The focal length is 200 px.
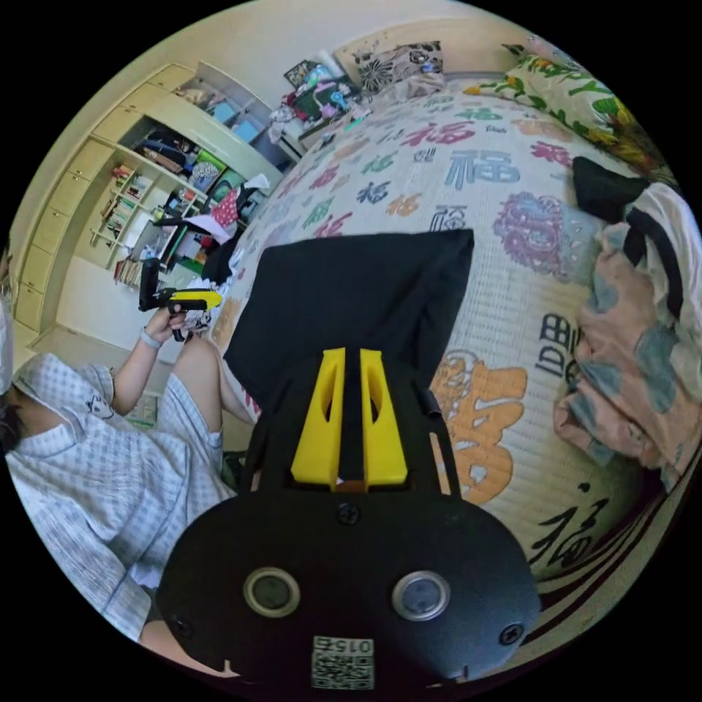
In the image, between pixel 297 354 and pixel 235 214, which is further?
pixel 235 214

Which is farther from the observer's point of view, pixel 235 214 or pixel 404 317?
pixel 235 214

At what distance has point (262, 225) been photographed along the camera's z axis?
0.692m

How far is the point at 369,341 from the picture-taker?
0.268 metres

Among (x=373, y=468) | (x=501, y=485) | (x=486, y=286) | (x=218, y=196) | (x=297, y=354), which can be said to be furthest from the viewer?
(x=218, y=196)

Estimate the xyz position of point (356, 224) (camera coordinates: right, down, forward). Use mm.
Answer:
(9, -255, 350)

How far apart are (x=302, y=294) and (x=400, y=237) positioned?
20.3 cm

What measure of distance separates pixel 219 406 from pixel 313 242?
0.532 meters

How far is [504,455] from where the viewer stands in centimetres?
15.4

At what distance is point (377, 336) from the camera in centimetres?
26.2

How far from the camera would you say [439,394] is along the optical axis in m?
0.207

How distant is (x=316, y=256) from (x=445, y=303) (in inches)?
11.01

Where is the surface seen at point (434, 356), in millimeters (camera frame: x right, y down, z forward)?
(92, -1, 217)

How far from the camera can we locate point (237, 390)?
18.31 inches

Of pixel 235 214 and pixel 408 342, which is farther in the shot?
pixel 235 214

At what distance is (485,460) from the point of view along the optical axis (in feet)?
0.534

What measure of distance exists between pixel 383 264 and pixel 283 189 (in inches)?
35.46

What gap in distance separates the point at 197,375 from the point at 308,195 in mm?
661

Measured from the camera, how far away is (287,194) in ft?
2.130

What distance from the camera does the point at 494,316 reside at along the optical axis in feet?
0.626

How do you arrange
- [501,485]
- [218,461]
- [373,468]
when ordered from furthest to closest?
[218,461], [501,485], [373,468]

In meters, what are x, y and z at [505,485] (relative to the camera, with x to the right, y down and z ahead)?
(0.152, 0.126, 0.144)

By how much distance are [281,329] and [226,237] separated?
4.018 feet
